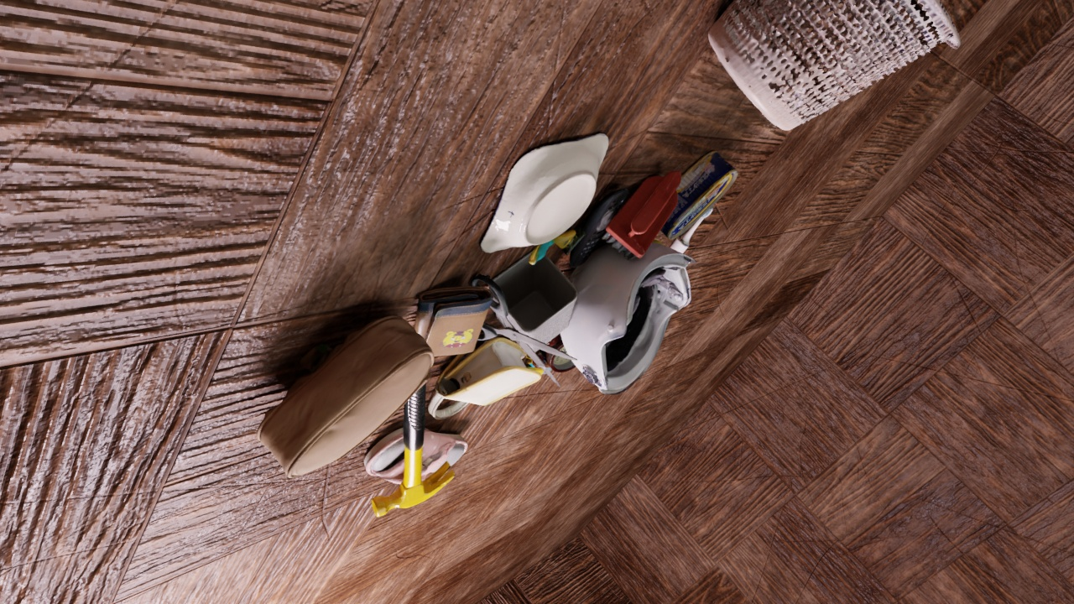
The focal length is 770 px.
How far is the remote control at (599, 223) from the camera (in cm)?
106.0
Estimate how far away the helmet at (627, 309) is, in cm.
116.6
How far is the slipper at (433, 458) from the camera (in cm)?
125.3
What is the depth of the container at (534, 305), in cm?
104.2
